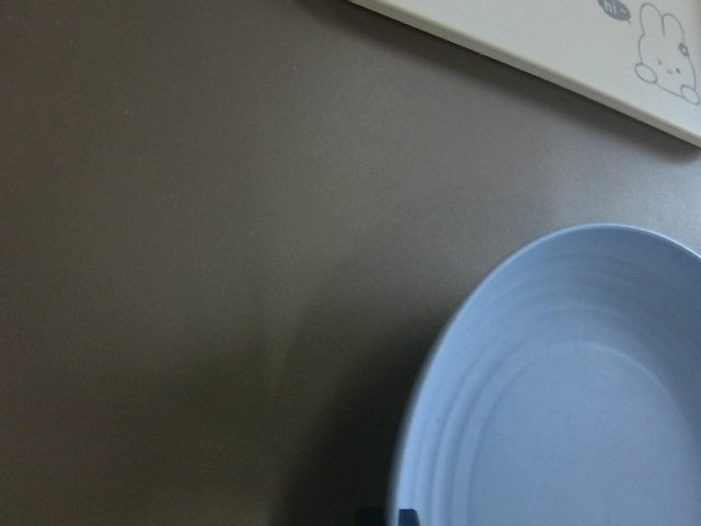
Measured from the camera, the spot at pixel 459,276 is 8.7 in away.
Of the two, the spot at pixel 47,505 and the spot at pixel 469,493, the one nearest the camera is the spot at pixel 47,505.
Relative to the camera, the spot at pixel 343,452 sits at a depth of 7.2 in.
